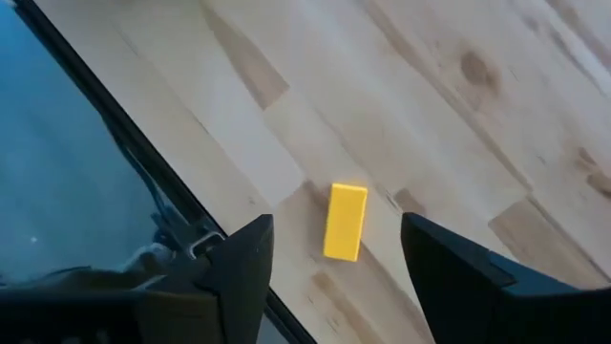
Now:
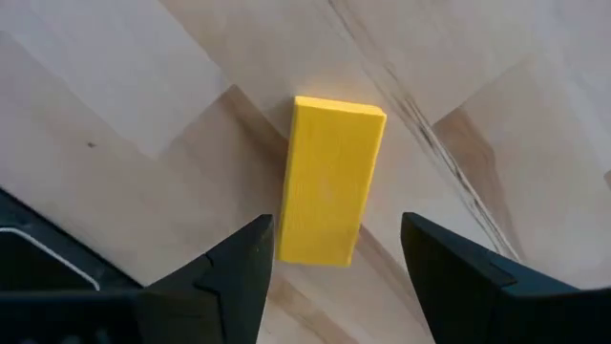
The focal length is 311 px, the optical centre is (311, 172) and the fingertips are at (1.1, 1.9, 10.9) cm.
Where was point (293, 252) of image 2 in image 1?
[329, 250]
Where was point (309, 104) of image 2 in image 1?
[337, 186]
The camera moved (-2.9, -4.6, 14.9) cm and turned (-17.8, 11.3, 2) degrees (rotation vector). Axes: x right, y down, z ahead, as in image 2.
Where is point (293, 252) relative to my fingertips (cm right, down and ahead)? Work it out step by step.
Match in image 1: (329, 250)
Lens distortion: small
Without the rotation = (329, 250) rotated by (17.8, -11.3, -2) degrees = (268, 152)
Disparity in y = 152 - 252 = -100 px
Pixels from centre = 152 - 172 = -20 px
Depth = (focal length × move down - pixels from centre × move ahead) / disparity = (311 × (-4.6) - (-20) × 14.9) / (-100) = (-1430.6 - (-298)) / (-100) = -1132.6 / (-100) = 11.3 cm
Right of the camera = (x - centre x) × depth / focal length = (293 - 311) × 11.3 / 311 = -0.7 cm
Down from the camera = (y - centre y) × depth / focal length = (252 - 172) × 11.3 / 311 = 2.9 cm
From the fingertips = (right, down, depth) - fingertips = (-0.7, 2.9, 11.3) - (1.1, 1.9, 10.9) = (-1.8, 1.0, 0.4) cm
Between the fingers? maybe
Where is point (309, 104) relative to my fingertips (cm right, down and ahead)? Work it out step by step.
Match in image 1: (337, 186)
Lens distortion: small
Without the rotation = (337, 186) rotated by (17.8, -11.3, -2) degrees = (274, 87)
Disparity in x = 274 - 309 = -35 px
Pixels from centre = 274 - 311 = -37 px
Depth = (focal length × move right - pixels from centre × move ahead) / disparity = (311 × (-2.9) - (-37) × 14.9) / (-35) = (-901.9 - (-551.3)) / (-35) = -350.6 / (-35) = 10.0 cm
Right of the camera = (x - centre x) × depth / focal length = (309 - 311) × 10.0 / 311 = -0.1 cm
Down from the camera = (y - centre y) × depth / focal length = (104 - 172) × 10.0 / 311 = -2.2 cm
From the fingertips = (right, down, depth) - fingertips = (-0.1, -2.2, 10.0) - (1.1, 1.9, 10.9) = (-1.2, -4.1, -0.9) cm
Between the fingers? no
